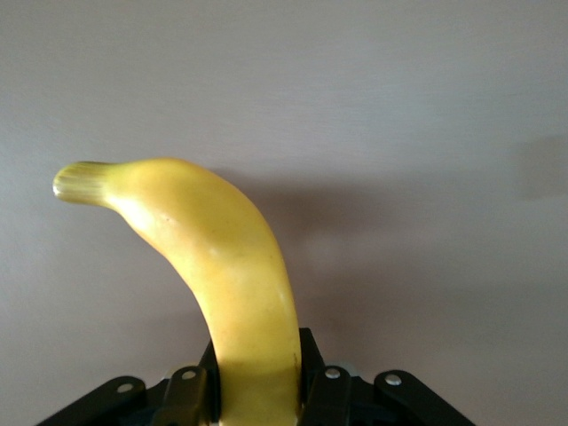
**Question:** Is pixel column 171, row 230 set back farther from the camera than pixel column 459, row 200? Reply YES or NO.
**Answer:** NO

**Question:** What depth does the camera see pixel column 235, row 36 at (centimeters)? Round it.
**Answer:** 17

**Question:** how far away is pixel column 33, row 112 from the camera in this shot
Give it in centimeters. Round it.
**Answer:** 18

